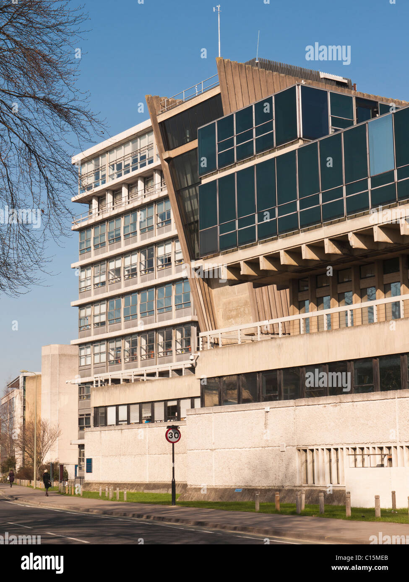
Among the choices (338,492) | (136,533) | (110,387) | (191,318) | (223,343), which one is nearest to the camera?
(136,533)

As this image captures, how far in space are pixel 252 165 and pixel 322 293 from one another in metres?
6.65

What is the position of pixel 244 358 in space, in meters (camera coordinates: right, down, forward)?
(1.68, 2.83, 32.81)

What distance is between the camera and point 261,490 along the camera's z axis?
30.4 metres

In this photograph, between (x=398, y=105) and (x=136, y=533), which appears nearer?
(x=136, y=533)

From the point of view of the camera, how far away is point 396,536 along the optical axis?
1655 centimetres

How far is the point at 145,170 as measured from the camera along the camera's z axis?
221 feet

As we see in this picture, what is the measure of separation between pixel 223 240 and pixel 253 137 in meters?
4.85

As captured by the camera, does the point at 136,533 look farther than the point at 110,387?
No

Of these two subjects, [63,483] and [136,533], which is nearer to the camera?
[136,533]

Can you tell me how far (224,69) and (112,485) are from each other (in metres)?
24.7

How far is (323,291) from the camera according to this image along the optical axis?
118ft

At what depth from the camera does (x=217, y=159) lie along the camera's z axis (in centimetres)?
3753

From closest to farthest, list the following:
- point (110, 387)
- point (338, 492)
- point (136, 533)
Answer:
point (136, 533), point (338, 492), point (110, 387)

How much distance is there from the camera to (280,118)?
3406cm

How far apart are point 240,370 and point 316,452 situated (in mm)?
5672

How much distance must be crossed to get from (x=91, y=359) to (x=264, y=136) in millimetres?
43333

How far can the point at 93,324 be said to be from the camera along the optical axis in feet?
243

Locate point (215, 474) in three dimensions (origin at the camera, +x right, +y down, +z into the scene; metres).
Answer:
(0.46, 7.69, 32.81)

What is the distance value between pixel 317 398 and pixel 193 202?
1788 cm

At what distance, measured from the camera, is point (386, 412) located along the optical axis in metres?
25.8

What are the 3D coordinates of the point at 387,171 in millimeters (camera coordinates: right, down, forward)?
(6736, -4401, 28828)

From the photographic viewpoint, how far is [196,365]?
1400 inches
